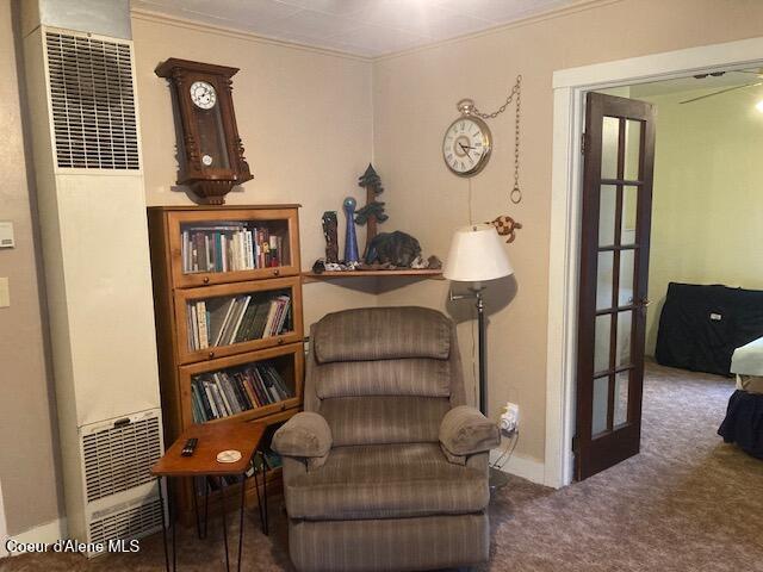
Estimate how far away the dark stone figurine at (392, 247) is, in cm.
343.8
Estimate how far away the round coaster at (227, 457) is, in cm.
221.3
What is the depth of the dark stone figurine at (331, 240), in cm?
345.7
